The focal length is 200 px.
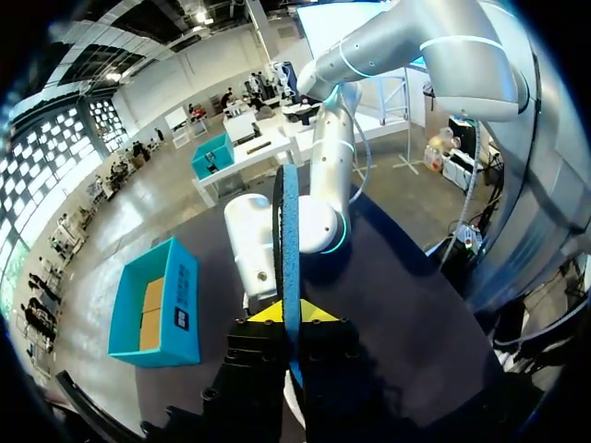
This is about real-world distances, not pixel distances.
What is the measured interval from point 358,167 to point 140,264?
2.205 metres

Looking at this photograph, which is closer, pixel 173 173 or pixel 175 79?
pixel 173 173

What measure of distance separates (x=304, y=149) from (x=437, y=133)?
1.951m

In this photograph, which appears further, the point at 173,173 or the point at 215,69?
the point at 215,69

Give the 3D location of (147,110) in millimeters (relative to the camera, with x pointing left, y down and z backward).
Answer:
(5707, -4507, -4946)

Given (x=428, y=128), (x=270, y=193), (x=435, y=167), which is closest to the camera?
(x=270, y=193)

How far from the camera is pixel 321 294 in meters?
0.444

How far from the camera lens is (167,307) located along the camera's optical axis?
0.374 meters

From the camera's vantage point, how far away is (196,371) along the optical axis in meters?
0.356

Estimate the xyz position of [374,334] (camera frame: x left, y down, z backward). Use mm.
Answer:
(-169, 228, -341)

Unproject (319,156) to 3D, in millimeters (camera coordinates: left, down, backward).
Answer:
(-53, -149, -398)

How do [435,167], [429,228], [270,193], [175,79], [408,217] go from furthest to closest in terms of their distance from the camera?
[175,79], [435,167], [408,217], [429,228], [270,193]

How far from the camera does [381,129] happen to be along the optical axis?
98.28 inches

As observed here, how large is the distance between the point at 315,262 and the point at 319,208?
235 mm

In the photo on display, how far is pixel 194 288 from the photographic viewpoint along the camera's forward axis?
53.4 centimetres

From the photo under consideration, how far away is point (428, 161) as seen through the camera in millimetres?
1803

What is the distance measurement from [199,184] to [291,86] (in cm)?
285.6

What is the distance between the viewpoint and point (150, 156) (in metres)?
6.011

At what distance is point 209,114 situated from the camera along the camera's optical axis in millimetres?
6010

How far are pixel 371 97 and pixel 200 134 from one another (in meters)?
5.653

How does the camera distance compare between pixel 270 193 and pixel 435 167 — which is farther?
pixel 435 167

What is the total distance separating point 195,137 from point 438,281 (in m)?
7.449

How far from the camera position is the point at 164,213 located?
9.216 ft
